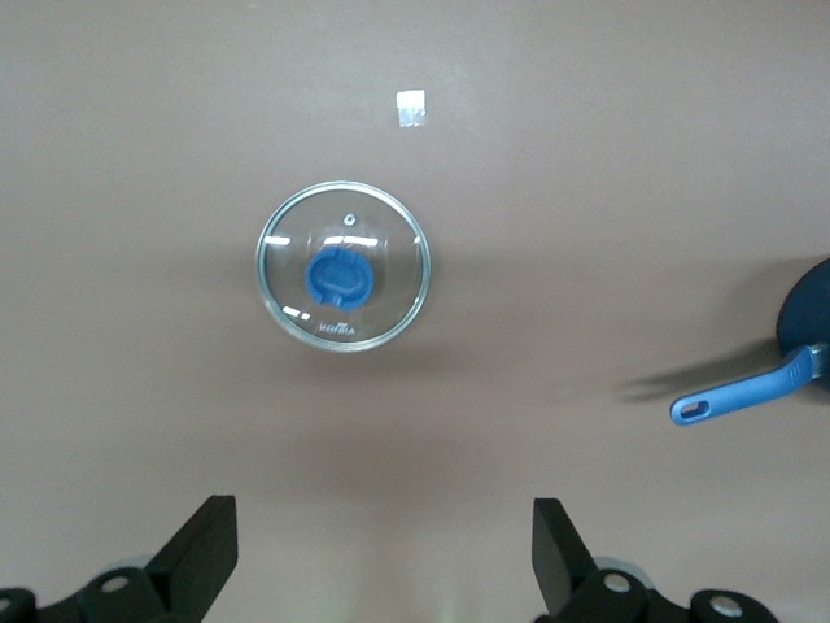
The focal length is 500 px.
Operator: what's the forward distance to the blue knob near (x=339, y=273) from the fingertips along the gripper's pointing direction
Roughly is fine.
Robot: Approx. 31cm
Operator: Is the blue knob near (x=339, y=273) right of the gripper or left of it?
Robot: Left
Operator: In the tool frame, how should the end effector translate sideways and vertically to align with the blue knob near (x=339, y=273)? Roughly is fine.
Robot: Left by 6cm, up by 8cm
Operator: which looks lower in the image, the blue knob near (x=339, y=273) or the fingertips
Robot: The fingertips
